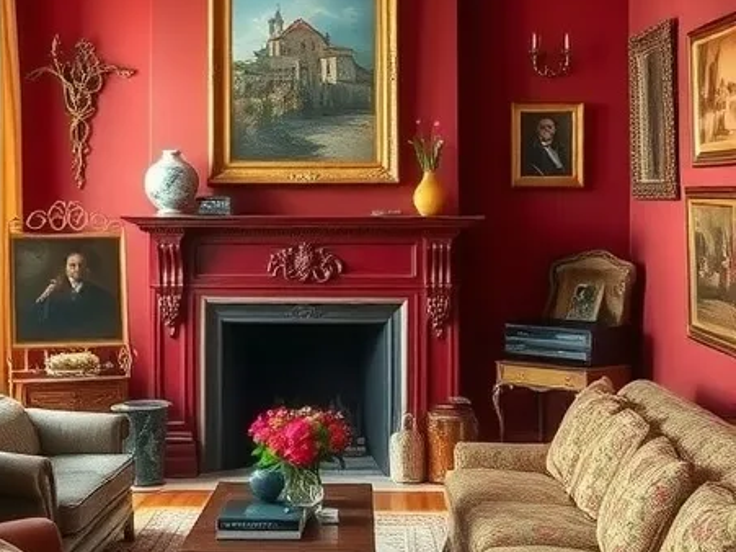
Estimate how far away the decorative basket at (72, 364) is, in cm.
796.9
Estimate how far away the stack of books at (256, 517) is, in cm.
493.8
